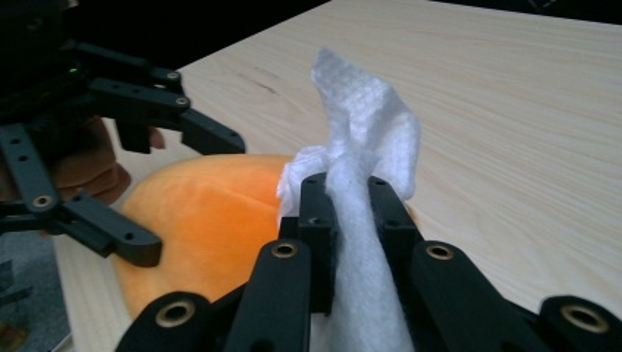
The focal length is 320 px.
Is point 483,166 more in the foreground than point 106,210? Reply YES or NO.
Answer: NO
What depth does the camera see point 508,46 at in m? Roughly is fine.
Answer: Point 508,46 sits about 0.37 metres away.
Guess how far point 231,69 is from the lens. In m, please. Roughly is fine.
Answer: Roughly 0.46 metres from the viewpoint.
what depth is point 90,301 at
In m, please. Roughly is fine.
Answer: Maybe 0.22 metres.
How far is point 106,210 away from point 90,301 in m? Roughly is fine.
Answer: Roughly 0.14 metres in a straight line.
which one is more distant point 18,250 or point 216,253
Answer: point 18,250
